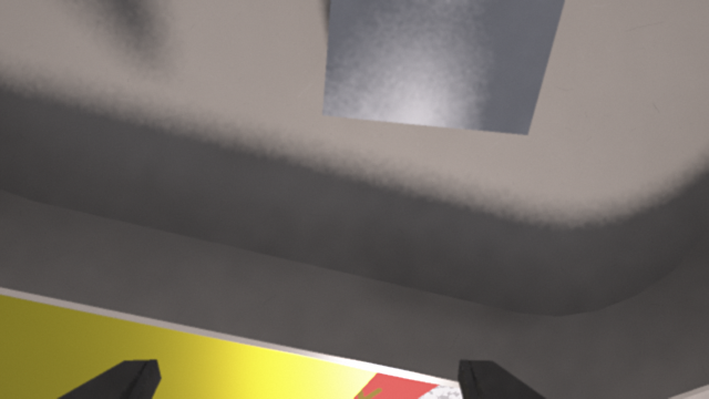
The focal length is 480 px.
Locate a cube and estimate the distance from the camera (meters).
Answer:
[440, 61], 0.087 meters

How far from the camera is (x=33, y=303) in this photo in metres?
0.17

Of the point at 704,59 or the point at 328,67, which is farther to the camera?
the point at 704,59

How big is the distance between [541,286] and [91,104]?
0.15m

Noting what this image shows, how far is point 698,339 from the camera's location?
137 mm

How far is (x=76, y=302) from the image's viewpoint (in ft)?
0.38

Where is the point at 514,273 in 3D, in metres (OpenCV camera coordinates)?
(0.052, 0.024, 0.157)

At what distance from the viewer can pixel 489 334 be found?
149mm

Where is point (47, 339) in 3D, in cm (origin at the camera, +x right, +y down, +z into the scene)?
(-11.0, 5.0, 17.3)

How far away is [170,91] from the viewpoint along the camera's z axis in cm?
12.9

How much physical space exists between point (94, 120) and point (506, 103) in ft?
0.36

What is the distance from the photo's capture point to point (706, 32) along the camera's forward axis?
0.12 meters

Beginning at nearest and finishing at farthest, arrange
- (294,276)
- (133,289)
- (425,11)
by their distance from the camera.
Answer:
1. (425,11)
2. (133,289)
3. (294,276)

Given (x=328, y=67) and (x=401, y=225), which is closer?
(x=328, y=67)

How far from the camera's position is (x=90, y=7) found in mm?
120

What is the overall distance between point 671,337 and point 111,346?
186mm

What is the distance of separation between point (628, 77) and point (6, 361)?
0.746 ft

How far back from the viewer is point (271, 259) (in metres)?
0.15
